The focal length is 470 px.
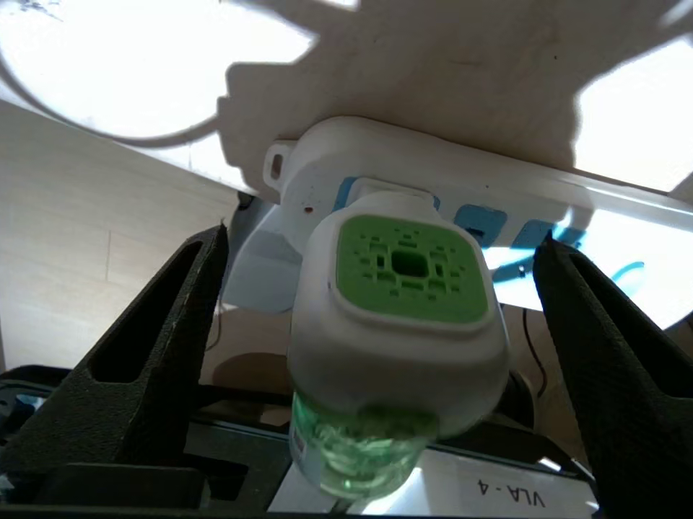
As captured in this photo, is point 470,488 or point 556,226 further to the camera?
point 470,488

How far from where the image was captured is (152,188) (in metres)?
1.105

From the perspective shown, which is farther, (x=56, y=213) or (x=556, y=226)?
(x=56, y=213)

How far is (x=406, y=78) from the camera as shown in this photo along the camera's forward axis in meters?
0.183

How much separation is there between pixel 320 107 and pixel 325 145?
0.031 meters

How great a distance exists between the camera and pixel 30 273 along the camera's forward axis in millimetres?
1321

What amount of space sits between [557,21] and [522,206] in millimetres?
66

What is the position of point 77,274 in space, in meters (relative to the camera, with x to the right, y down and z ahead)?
(-0.765, 0.042, 1.315)

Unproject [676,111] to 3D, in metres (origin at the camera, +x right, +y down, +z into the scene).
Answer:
(0.128, -0.058, 0.181)

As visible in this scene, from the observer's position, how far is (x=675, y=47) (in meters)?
0.168

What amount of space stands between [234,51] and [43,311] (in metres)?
1.556

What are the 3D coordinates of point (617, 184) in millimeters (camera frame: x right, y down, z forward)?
(116, -32, 200)

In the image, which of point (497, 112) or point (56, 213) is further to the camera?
point (56, 213)

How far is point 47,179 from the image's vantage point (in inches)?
43.45

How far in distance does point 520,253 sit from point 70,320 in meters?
1.591

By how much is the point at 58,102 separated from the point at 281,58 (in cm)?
11.1

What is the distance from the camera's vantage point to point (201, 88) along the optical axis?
196 millimetres

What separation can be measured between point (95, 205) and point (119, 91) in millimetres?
1080

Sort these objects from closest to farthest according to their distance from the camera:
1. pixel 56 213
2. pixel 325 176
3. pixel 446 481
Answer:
pixel 325 176 < pixel 446 481 < pixel 56 213

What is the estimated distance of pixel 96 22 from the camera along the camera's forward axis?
18.2cm

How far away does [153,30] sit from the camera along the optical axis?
181 millimetres

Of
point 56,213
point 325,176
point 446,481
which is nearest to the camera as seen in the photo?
point 325,176

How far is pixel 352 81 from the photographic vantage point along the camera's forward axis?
185 millimetres
